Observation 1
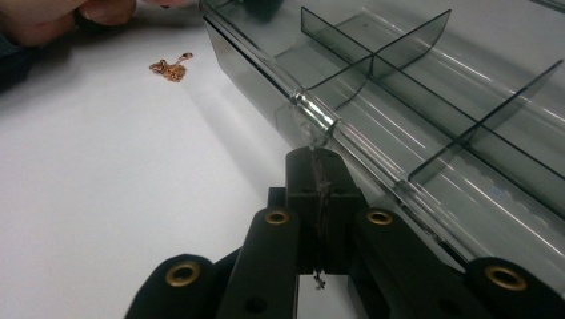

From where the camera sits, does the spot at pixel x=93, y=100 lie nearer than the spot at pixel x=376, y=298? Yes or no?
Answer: no
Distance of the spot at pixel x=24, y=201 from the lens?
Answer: 14.5 centimeters
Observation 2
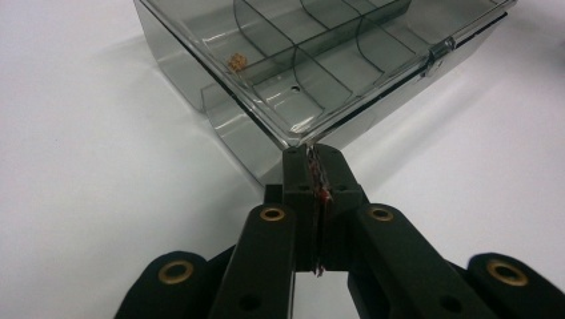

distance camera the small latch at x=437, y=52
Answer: 14.0 centimeters
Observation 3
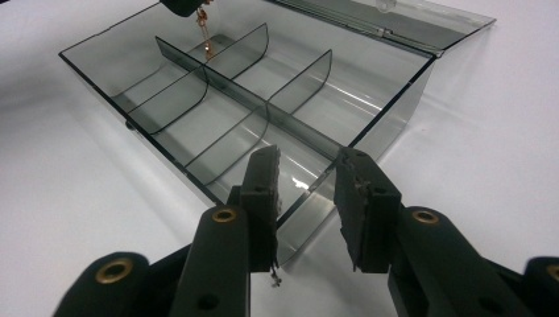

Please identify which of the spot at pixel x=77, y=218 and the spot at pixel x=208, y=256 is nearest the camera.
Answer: the spot at pixel x=208, y=256
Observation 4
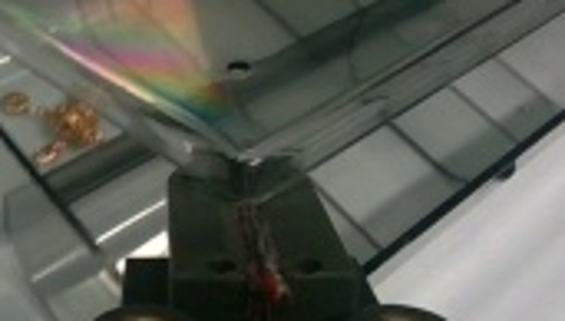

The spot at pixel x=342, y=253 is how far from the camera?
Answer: 8.4 centimeters
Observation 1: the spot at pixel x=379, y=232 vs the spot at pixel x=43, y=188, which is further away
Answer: the spot at pixel x=43, y=188
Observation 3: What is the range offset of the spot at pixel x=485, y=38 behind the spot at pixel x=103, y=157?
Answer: 3.0 centimeters
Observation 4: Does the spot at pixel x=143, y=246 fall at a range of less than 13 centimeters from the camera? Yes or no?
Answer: no
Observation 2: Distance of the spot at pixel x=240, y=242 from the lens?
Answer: 6.2 centimeters
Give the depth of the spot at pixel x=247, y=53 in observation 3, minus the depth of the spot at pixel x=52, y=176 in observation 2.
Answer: 7.7 centimeters
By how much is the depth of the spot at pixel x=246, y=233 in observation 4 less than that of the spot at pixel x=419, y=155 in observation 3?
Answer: 7.2 centimeters
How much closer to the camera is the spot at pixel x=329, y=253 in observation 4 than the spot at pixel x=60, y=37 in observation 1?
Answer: 14.2 centimeters
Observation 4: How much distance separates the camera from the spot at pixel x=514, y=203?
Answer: 22.7 centimeters
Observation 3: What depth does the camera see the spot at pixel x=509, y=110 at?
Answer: 17.2 centimeters
